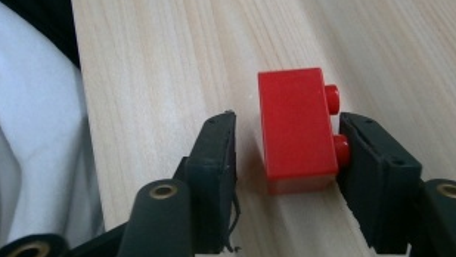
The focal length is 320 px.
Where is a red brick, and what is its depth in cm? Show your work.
Position in the image: (298, 130)
Edge pixels: (262, 133), (332, 128)
Apparent size = √((332 - 262)² + (133 - 128)²) = 70 px
Actual size ≈ 1.8 cm
Depth = focal length · actual size / apparent size = 320 · 1.8 / 70 = 8.2 cm
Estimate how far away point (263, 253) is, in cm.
10.6
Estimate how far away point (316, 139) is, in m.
0.082
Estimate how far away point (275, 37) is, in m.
0.137
